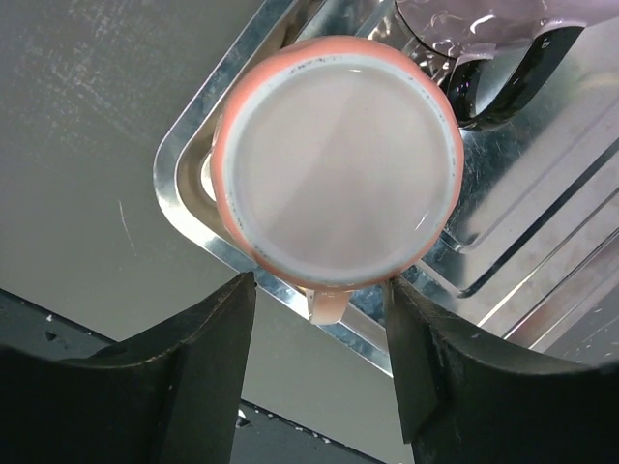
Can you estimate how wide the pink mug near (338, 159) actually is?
Around 7.5 cm across.
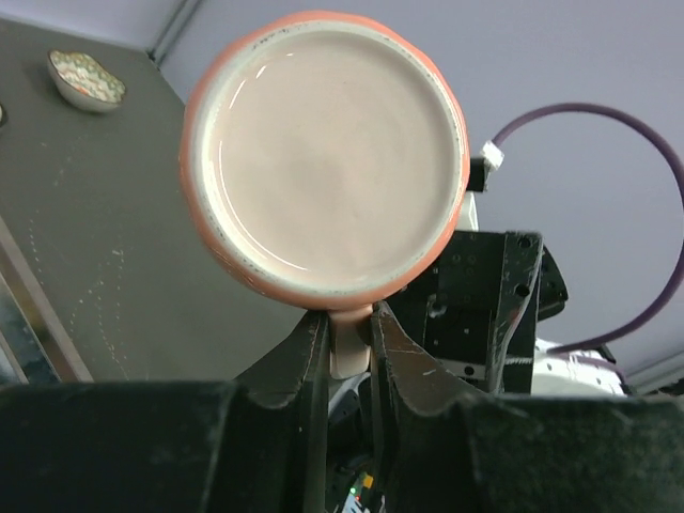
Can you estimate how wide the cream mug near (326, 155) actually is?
Around 7.4 cm across.
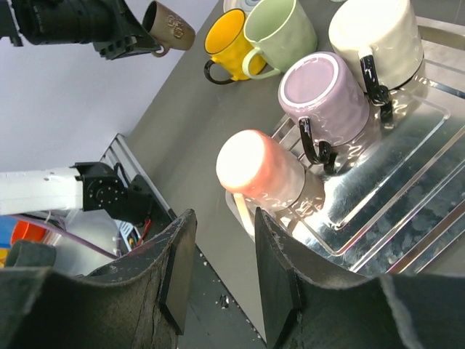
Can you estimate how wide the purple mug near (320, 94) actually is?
Around 8.5 cm across.
